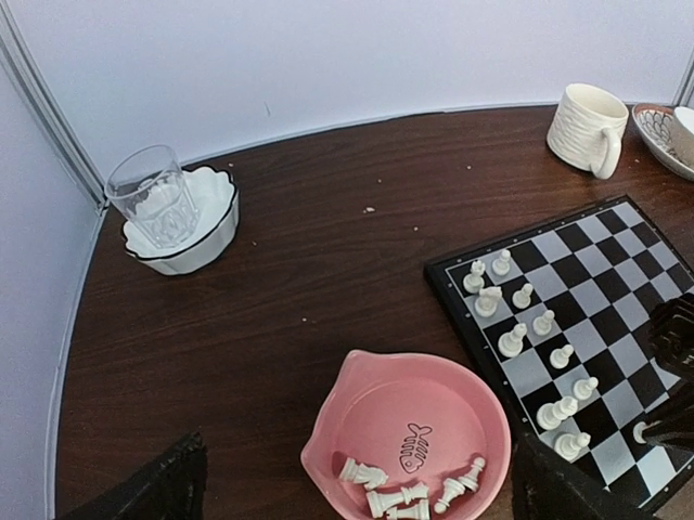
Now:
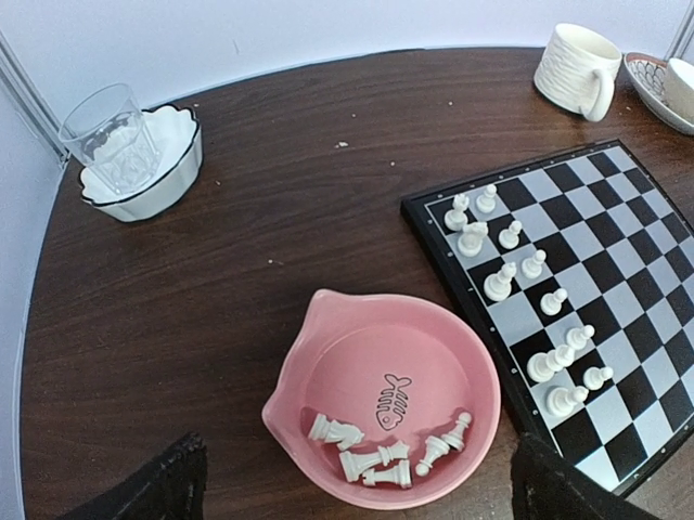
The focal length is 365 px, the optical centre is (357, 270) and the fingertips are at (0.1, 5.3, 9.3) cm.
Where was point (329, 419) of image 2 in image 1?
[358, 463]
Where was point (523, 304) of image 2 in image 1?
[533, 360]
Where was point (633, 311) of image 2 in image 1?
[637, 361]
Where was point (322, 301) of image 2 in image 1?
[354, 360]
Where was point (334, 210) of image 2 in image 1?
[363, 273]
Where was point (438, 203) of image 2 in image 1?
[457, 267]
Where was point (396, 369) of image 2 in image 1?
[418, 419]
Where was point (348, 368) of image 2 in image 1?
[375, 418]
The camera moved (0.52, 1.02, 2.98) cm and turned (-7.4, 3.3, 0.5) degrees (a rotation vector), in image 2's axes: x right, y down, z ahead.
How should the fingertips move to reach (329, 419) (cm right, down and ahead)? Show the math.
In image 1: (358, 463)
Lens distortion: too large to triangulate
Depth ≈ 21.4 cm
Right of the camera ≈ -1.7 cm
Down from the camera ≈ 9.3 cm
Offset = (right, down, depth) - fingertips = (-1.7, 9.3, 21.4) - (0.1, 5.3, 9.3) = (-1.8, 4.0, 12.1) cm
Would the fingertips close on that exact spot? no
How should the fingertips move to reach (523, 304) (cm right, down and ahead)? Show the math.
In image 1: (533, 360)
Lens distortion: too large to triangulate
Depth ≈ 23.9 cm
Right of the camera ≈ 11.7 cm
Down from the camera ≈ 2.5 cm
Offset = (right, down, depth) - fingertips = (11.7, 2.5, 23.9) - (0.1, 5.3, 9.3) = (11.6, -2.8, 14.6) cm
Would the fingertips close on that exact spot? no
